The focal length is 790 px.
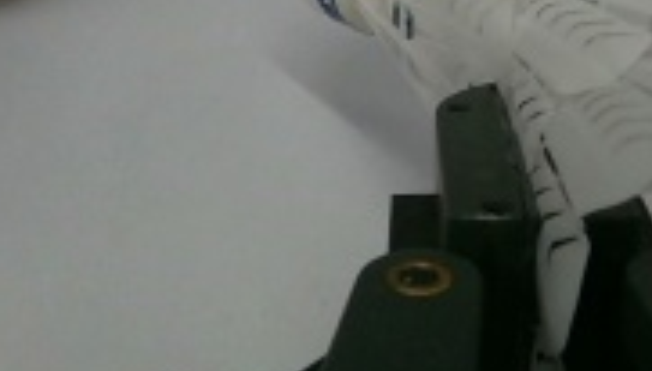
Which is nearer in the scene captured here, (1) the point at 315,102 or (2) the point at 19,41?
(1) the point at 315,102

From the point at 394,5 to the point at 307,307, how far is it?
59 mm

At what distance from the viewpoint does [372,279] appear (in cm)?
7.2

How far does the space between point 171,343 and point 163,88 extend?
0.063 metres

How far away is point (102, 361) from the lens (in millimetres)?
153

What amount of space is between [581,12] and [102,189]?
0.109 metres

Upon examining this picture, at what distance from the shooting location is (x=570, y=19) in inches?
4.28

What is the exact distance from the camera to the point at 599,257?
3.05 inches

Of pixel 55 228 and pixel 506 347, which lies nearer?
pixel 506 347

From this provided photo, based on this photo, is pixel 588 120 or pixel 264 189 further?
pixel 264 189

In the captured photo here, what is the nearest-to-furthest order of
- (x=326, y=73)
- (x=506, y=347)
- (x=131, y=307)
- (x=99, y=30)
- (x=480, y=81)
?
(x=506, y=347), (x=480, y=81), (x=131, y=307), (x=326, y=73), (x=99, y=30)

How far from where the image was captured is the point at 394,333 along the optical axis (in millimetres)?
65

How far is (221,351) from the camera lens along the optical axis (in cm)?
14.9

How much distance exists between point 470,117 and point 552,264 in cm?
2.3

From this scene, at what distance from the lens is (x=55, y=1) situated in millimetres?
213

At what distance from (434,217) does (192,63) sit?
11.5 centimetres

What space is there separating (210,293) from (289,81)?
2.05 inches

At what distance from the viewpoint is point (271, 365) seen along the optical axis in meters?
0.145

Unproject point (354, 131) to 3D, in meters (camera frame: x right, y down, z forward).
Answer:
(0.007, -0.012, 0.168)

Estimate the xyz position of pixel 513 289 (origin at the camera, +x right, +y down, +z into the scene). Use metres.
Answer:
(0.019, 0.011, 0.079)

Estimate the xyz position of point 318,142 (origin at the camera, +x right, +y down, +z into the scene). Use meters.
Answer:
(-0.001, -0.009, 0.169)

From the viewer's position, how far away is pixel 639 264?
0.070 metres

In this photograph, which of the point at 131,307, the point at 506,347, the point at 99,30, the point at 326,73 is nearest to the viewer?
the point at 506,347
